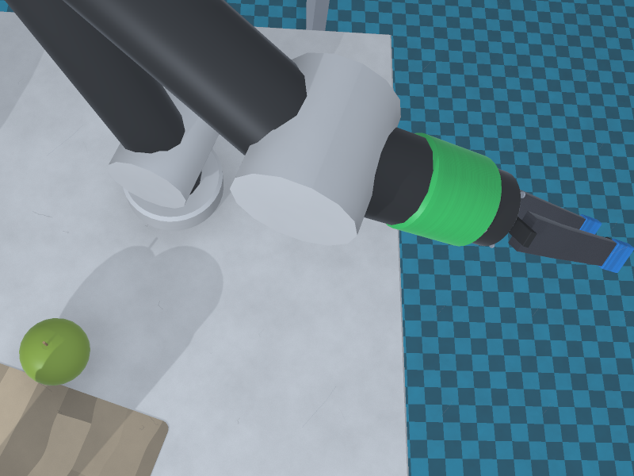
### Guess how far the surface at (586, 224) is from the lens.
23.1 inches

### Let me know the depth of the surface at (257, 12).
79.6 inches

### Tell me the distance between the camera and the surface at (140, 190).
28.5 inches

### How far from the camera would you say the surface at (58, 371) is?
26.5 inches

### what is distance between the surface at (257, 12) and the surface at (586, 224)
64.1 inches

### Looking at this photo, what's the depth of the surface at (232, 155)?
32.8 inches

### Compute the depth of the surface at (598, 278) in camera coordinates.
71.1 inches

